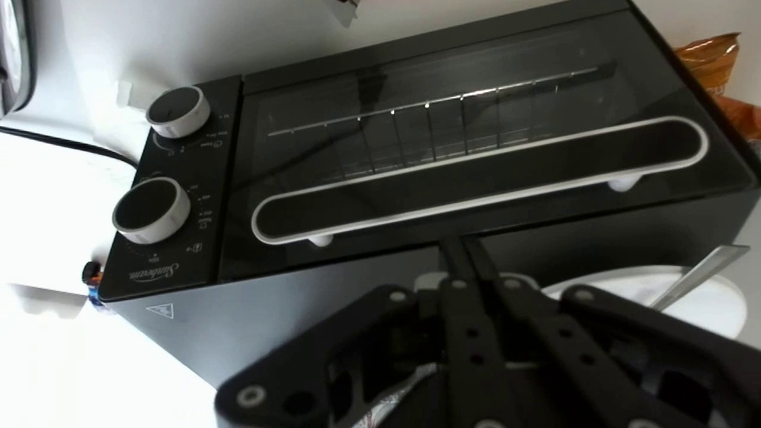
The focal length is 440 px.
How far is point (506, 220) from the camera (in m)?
0.22
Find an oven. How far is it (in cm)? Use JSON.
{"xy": [309, 296], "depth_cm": 25.3}
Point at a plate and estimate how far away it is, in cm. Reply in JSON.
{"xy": [722, 307], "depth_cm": 23.7}
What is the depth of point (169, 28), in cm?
34.6
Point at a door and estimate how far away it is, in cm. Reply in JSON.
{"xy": [439, 148], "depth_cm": 27.9}
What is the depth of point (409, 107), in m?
0.31
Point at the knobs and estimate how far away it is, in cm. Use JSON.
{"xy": [152, 208], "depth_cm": 25.7}
